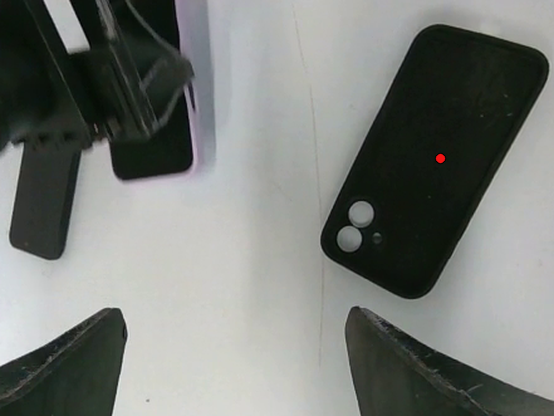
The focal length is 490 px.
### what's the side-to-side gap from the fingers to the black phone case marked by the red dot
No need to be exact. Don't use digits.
Right by one hundred twenty-two millimetres

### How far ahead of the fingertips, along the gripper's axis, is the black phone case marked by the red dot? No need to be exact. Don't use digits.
One hundred forty-one millimetres

